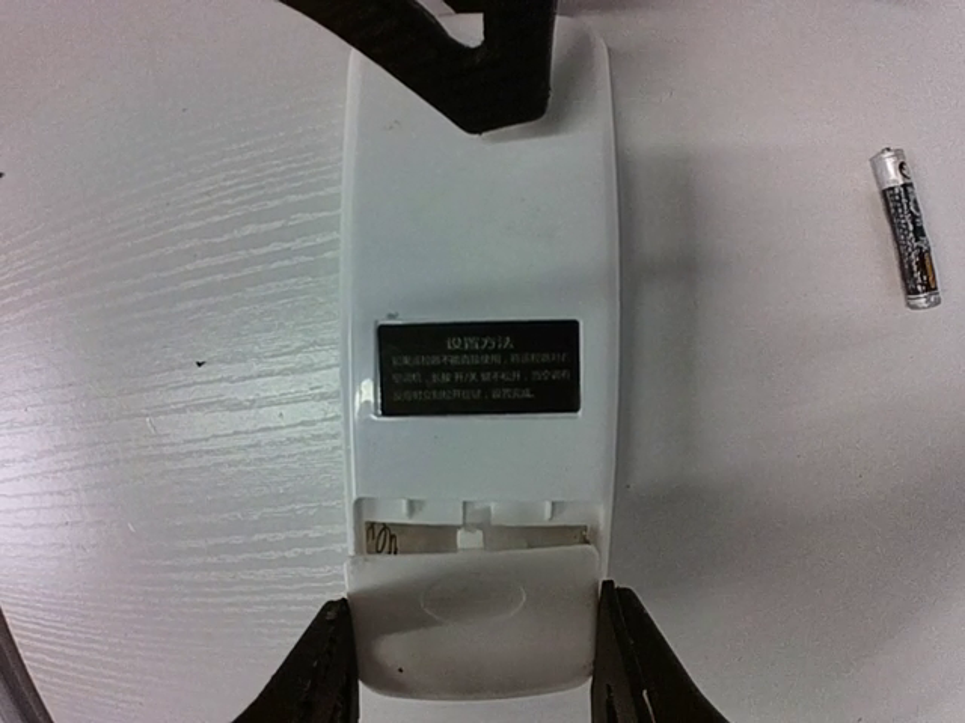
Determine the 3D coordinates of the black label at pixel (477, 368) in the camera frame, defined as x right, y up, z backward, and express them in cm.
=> (0.1, -0.1, -9.4)
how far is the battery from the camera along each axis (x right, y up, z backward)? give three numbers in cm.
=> (10.7, 5.1, -9.6)
